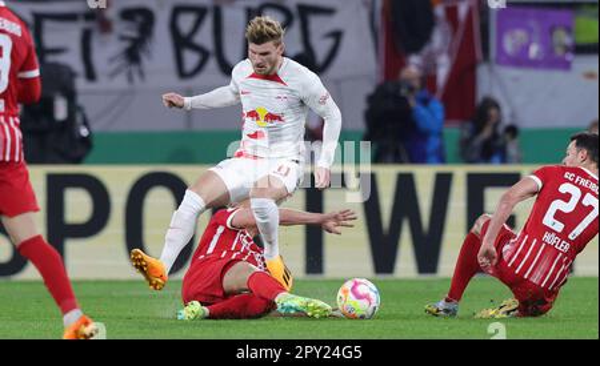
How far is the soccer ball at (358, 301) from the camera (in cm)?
1024.2
